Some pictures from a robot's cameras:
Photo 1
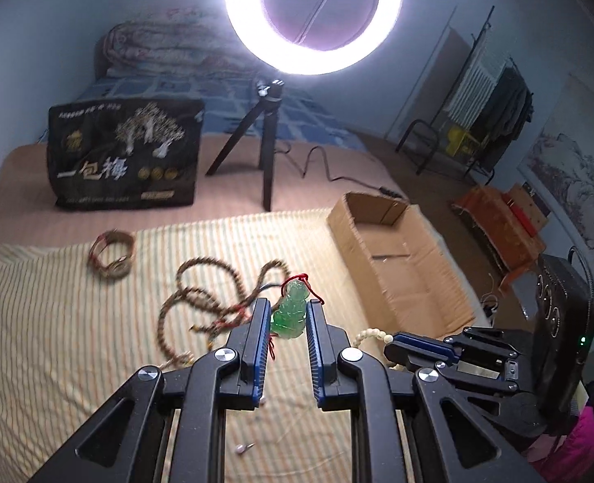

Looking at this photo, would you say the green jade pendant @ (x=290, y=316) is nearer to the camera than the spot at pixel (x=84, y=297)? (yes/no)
Yes.
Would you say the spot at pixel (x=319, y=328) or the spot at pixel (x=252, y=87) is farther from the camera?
The spot at pixel (x=252, y=87).
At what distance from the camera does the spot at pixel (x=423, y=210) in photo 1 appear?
53.8 inches.
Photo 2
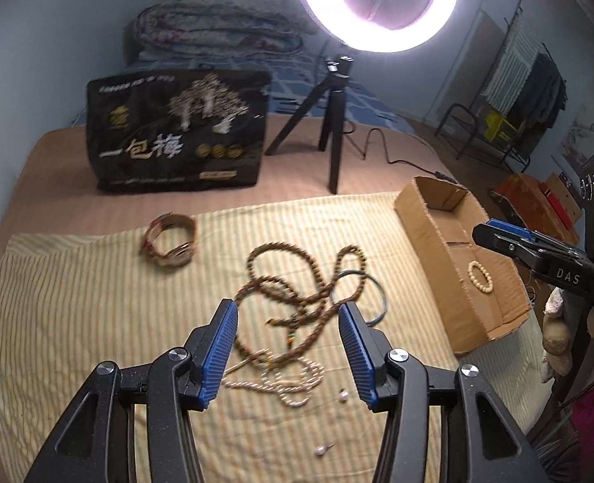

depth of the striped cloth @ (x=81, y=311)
6.7 inches.
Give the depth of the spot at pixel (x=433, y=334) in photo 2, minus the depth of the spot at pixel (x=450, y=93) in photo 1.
-43.9 inches.
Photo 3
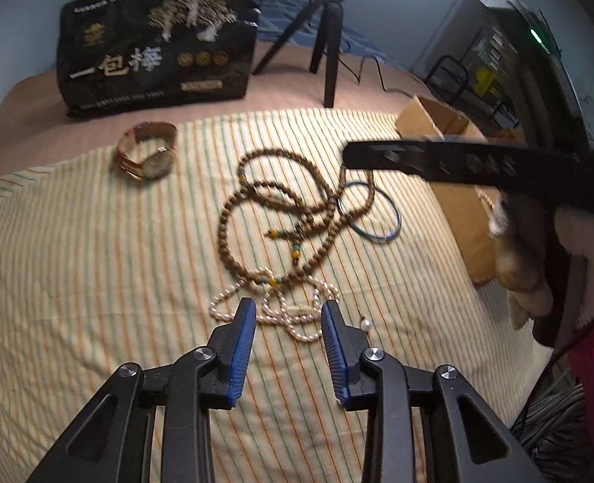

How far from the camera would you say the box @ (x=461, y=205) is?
9.3 inches.
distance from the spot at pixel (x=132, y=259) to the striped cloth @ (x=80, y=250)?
1.8 inches.
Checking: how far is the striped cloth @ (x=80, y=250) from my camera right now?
5.3 inches.
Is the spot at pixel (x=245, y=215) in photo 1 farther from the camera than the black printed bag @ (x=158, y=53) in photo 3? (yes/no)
Yes.
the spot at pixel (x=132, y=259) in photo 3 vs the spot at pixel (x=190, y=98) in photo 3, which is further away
The spot at pixel (x=190, y=98) in photo 3.
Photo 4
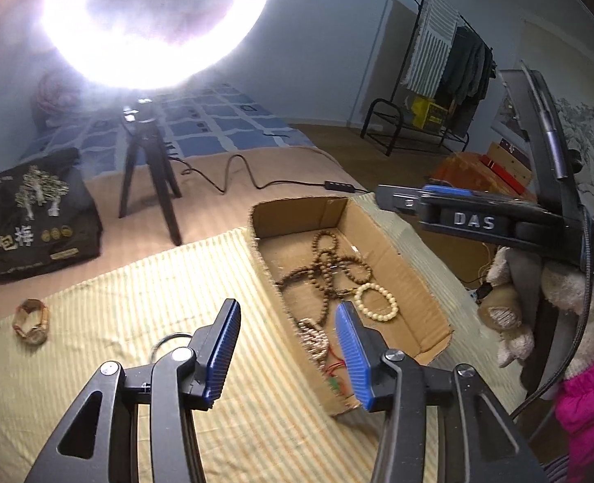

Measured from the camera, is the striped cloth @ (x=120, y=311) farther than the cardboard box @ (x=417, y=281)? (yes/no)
No.
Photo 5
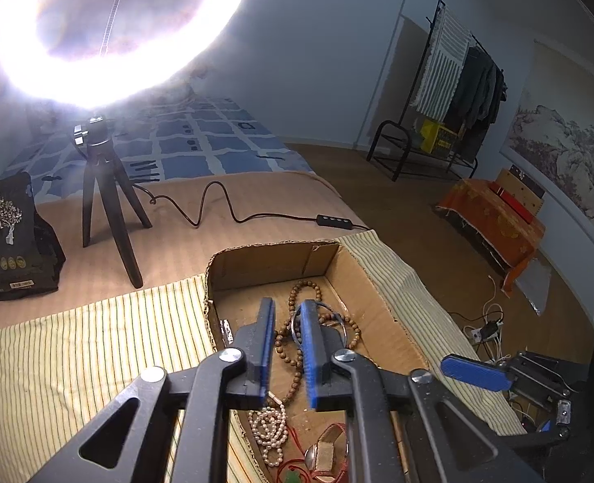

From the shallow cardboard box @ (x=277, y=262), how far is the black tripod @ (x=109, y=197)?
8.2 inches.
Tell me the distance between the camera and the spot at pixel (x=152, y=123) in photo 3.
7.3 inches.
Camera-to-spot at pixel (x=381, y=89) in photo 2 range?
60.8 inches.
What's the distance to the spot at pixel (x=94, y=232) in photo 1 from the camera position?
10.0 inches.
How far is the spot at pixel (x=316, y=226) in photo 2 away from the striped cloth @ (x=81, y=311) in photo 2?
11.3 inches.
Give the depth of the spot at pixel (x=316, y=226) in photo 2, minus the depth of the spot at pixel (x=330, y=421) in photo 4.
4.4 inches.
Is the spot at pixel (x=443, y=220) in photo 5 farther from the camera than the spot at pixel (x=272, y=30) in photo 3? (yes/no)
Yes.
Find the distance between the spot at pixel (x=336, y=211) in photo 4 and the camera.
15.1 inches.
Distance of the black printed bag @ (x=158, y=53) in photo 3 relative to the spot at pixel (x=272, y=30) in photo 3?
17.9 inches.
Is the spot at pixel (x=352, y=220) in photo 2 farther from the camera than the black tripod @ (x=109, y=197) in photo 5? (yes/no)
Yes.
